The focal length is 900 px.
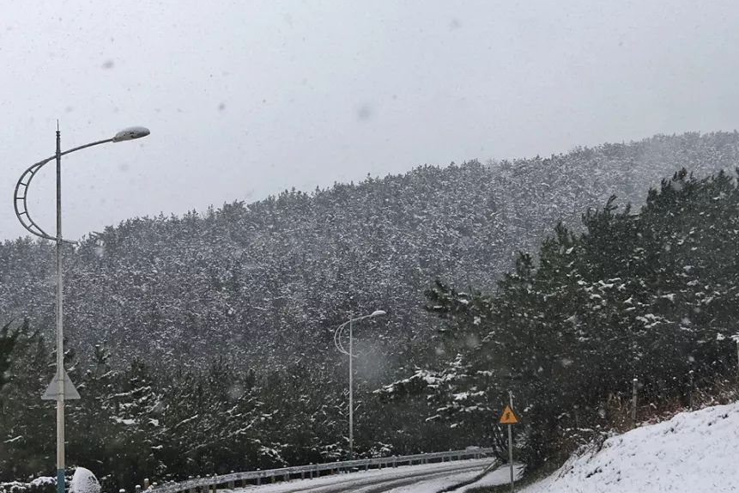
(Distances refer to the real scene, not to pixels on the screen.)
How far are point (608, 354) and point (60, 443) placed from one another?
765 inches

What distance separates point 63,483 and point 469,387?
16898 millimetres

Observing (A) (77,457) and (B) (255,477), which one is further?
(B) (255,477)

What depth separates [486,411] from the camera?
3188 cm

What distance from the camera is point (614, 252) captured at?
1525 inches

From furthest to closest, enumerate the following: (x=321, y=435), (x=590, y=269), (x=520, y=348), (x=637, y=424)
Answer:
1. (x=321, y=435)
2. (x=590, y=269)
3. (x=520, y=348)
4. (x=637, y=424)

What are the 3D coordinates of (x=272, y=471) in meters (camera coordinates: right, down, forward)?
(-4.61, 10.72, 42.80)

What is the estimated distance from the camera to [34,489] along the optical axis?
88.2 feet

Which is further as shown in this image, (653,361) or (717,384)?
(653,361)

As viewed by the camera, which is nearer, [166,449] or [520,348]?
[520,348]

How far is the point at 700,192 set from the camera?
152 ft

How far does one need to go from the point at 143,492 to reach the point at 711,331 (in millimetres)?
21767

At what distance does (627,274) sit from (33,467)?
24358 millimetres

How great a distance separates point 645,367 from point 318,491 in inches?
538

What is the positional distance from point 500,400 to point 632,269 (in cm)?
1022

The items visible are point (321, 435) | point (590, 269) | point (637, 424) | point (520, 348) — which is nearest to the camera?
point (637, 424)

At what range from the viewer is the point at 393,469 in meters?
53.2

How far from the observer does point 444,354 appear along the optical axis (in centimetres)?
3987

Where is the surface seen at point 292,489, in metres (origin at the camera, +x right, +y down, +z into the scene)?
(-3.32, 10.44, 38.73)

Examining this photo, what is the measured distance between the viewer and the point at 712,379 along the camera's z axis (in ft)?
105

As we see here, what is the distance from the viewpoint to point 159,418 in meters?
38.9

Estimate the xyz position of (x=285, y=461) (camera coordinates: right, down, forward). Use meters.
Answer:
(-4.72, 12.07, 50.49)

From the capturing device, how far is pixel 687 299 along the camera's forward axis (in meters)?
35.3
